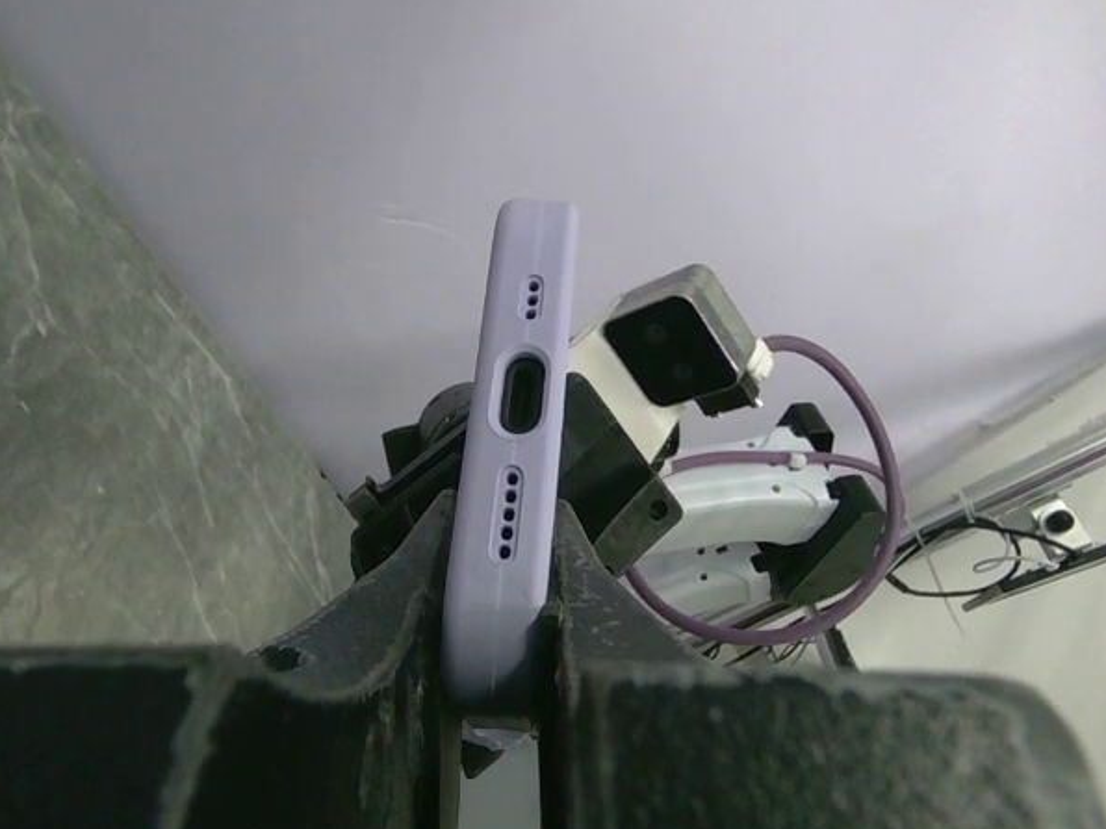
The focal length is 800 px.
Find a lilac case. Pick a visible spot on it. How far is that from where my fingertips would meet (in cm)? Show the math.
Where the fingertips would meet: pixel (508, 507), depth ≈ 14.9 cm
Lilac case: pixel (501, 536), depth ≈ 9.5 cm
Ahead = object depth − fingertip depth = 9.5 − 14.9 = -5.4 cm
Right of the fingertips ≈ 0.1 cm
Down from the fingertips ≈ -0.3 cm
Distance = √(ahead² + right² + down²) = √((-5.4)² + 0.1² + (-0.3)²) = 5.4 cm
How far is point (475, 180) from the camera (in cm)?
75.4
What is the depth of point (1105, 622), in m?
1.09
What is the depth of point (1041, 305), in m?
0.84
